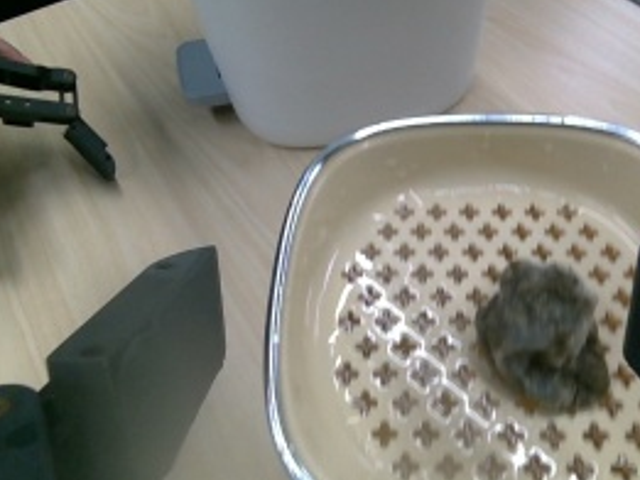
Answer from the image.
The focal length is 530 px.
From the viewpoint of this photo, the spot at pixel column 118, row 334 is 72 millimetres away.
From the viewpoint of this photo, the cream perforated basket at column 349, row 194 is 196 millimetres away.
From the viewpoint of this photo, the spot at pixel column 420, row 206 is 205 millimetres away.
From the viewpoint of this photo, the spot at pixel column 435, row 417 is 158 millimetres away.
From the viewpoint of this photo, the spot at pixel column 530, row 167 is 199 millimetres away.
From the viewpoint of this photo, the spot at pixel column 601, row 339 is 165 millimetres away.
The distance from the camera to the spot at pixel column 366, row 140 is 194 millimetres.
